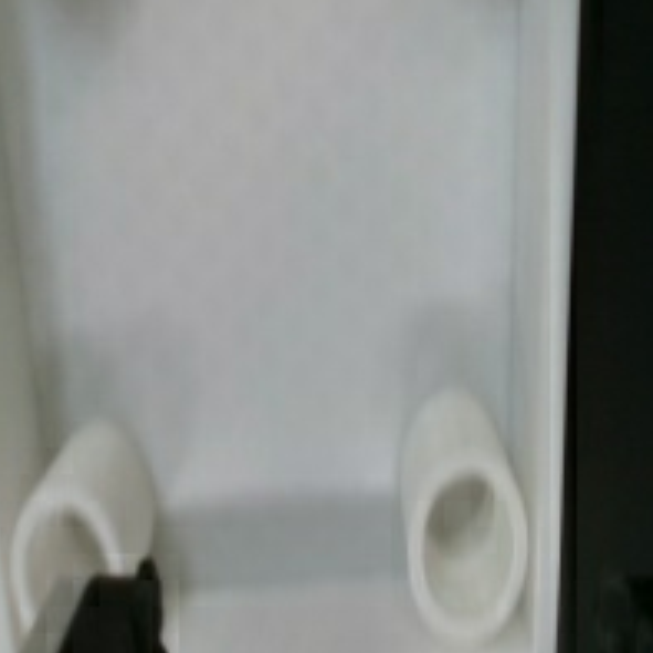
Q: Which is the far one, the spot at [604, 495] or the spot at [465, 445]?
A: The spot at [604, 495]
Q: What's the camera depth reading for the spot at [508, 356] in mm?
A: 162 mm
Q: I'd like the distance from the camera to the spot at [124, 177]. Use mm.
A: 159 mm
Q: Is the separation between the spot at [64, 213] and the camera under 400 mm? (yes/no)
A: Yes
